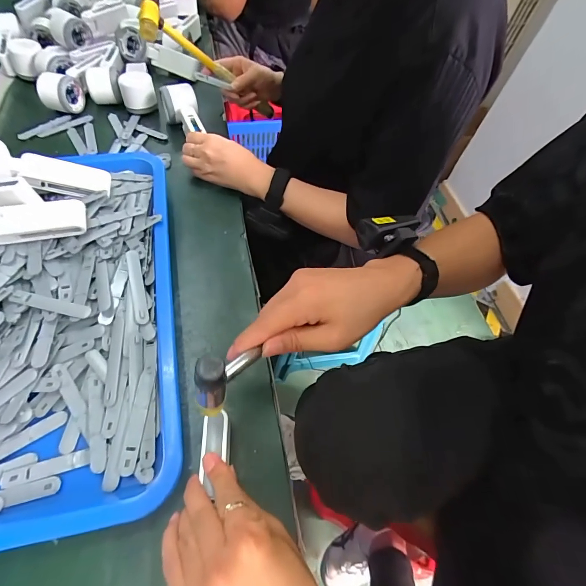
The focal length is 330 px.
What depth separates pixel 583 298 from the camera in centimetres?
27.7

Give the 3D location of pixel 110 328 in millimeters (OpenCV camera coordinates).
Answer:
(-206, 40, 349)

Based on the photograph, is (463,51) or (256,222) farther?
(256,222)

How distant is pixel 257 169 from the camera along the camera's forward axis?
477 mm

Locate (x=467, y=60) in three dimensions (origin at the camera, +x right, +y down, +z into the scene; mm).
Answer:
(171, -232, 340)

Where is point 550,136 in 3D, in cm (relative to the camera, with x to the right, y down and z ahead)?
(90.0, -55.5, 123.4)

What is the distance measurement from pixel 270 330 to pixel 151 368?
153 millimetres

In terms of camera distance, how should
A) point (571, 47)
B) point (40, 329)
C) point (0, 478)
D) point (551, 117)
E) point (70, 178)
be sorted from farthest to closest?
point (551, 117)
point (571, 47)
point (70, 178)
point (40, 329)
point (0, 478)

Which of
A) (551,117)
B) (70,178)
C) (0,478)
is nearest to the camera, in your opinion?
(0,478)

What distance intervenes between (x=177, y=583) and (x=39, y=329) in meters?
0.279

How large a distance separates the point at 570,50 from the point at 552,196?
1.168m

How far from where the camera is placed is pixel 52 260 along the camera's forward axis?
36.6cm

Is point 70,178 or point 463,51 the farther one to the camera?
point 70,178

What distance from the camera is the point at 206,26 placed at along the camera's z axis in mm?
795

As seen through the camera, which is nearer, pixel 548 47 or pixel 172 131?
pixel 172 131

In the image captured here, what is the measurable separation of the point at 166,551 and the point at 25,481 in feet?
0.534

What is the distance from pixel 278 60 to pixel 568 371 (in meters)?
1.230

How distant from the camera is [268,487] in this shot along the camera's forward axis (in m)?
0.314

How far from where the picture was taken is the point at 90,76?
0.562 meters

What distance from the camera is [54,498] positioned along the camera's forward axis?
280 mm

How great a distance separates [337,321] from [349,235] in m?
0.239

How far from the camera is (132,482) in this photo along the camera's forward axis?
0.964 feet

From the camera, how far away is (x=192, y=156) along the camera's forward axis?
18.59 inches
